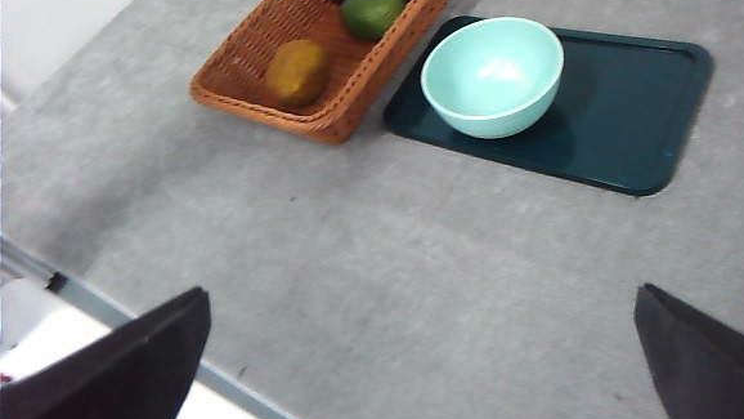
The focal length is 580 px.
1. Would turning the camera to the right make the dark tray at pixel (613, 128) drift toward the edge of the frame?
No.
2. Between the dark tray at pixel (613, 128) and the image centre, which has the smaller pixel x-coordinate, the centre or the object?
The centre.
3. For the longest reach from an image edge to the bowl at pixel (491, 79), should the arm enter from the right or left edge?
Left.
